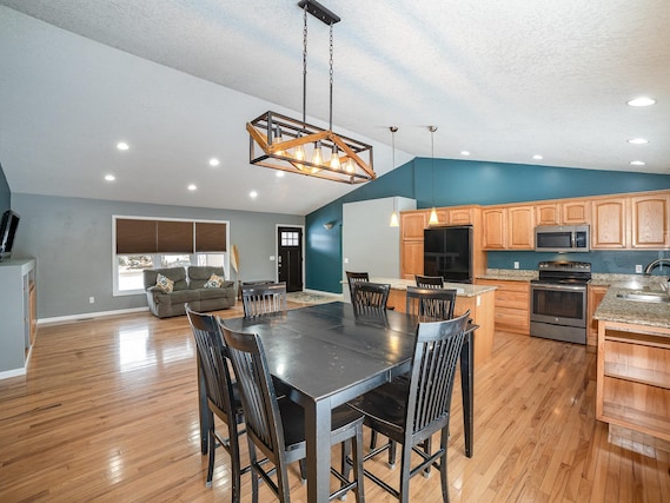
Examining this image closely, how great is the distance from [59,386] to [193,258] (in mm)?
4775

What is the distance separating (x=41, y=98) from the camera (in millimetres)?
3876

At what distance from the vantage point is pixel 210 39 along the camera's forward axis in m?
2.53

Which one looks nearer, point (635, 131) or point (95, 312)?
point (635, 131)

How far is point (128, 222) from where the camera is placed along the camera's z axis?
703 cm

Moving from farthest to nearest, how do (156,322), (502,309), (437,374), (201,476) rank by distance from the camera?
(156,322) > (502,309) > (201,476) > (437,374)

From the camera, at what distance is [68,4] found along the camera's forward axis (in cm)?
228

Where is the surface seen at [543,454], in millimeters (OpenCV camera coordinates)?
(1365, 1323, 2091)

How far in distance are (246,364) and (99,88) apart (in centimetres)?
406

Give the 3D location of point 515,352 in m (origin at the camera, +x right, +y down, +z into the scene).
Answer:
(2.31, 1.29, 4.10)

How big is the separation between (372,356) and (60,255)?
709 cm

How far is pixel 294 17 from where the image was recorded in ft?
6.83

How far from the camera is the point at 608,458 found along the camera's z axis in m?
2.02

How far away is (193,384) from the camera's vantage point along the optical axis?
3.35m

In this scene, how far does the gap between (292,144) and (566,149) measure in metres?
3.54

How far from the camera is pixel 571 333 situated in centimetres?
445

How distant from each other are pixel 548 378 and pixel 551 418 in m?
0.92

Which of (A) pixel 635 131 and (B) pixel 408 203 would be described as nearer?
(A) pixel 635 131

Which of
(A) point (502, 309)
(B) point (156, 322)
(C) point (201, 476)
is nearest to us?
(C) point (201, 476)

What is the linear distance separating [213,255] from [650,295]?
802 centimetres

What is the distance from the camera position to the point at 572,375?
336 cm

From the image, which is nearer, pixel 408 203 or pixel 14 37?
pixel 14 37

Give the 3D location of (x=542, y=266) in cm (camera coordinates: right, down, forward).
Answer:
(323, 24, 498)
